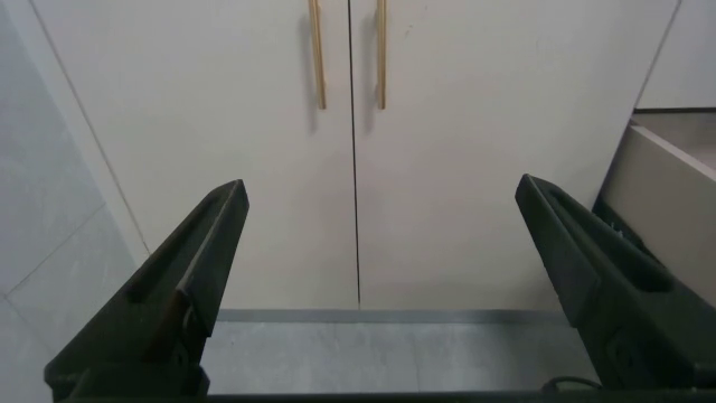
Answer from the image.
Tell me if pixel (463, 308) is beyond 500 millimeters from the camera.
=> Yep
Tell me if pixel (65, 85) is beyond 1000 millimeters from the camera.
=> Nope
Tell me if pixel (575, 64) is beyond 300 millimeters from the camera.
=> Yep
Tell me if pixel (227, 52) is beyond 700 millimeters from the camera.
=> Nope
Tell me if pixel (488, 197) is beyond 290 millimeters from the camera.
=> Yep
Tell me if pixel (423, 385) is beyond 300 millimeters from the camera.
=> Yep
